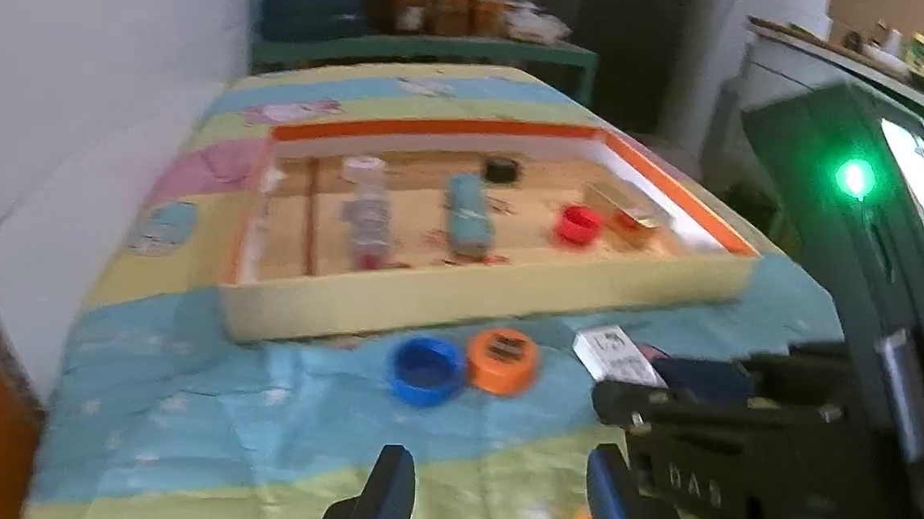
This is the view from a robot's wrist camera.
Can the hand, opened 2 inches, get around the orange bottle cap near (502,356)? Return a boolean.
True

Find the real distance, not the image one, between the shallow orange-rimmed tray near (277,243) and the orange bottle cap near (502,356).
Somewhere around 6.1 inches.

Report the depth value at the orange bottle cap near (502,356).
Around 8.3 inches.

